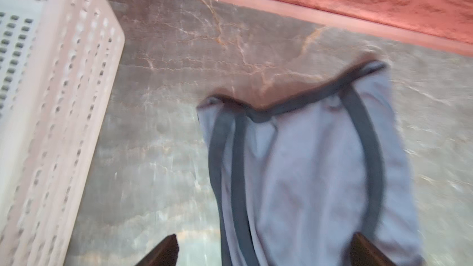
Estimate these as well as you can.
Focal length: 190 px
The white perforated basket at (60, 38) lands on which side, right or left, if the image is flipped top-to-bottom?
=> left
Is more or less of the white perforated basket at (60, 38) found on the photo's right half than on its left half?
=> less
